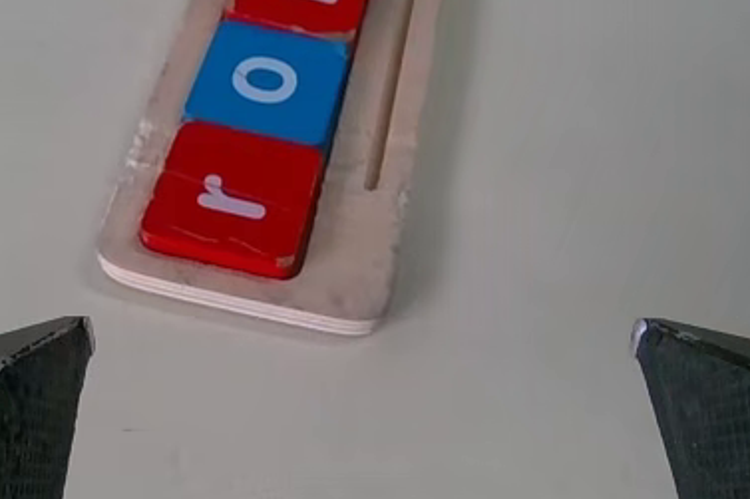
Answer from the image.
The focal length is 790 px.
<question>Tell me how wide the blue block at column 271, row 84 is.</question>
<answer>approx. 30 millimeters</answer>
